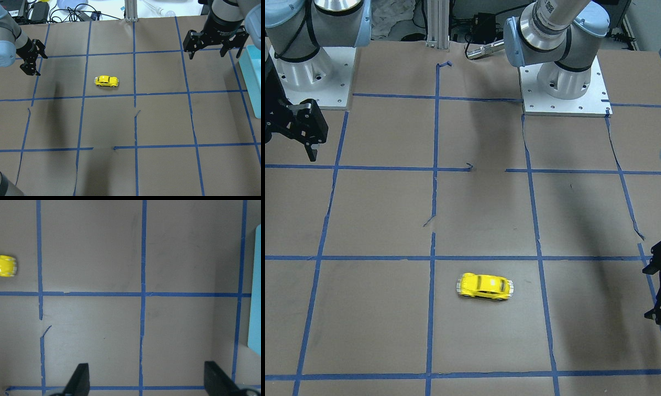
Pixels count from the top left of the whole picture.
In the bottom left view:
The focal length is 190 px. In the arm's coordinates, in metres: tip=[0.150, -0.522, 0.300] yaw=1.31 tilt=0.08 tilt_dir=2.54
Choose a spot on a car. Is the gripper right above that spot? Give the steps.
Car: at (7, 265)
Going straight down, the gripper lands at: (133, 316)
Offset right in the picture ≈ -0.285 m
Offset up in the picture ≈ 0.127 m
Picture right, in the arm's axes = (cos(yaw), sin(yaw)) = (cos(1.31), sin(1.31)) = (0.258, 0.966)
Picture up, in the arm's axes = (-sin(yaw), cos(yaw)) = (-0.966, 0.258)
Move = offset right * picture right + offset up * picture up = -0.285 * (0.258, 0.966) + 0.127 * (-0.966, 0.258) = (-0.196, -0.243) m
New position = tip + move = (0.150, -0.522) + (-0.196, -0.243) = (-0.046, -0.765) m
Distance to move = sqrt((-0.196)^2 + (-0.243)^2) = 0.312 m
Lined up (within 0.02 m)? 0.312 >= 0.02, so no
